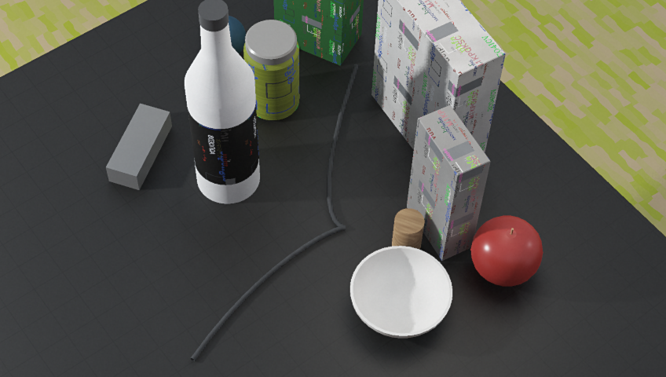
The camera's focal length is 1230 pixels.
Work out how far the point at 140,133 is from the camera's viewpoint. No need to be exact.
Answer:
about 1.5 m
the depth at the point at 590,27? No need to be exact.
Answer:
about 2.8 m
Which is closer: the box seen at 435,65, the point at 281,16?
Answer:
the box seen at 435,65
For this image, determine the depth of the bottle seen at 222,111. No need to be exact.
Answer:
about 1.3 m
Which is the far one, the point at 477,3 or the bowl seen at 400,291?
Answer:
the point at 477,3
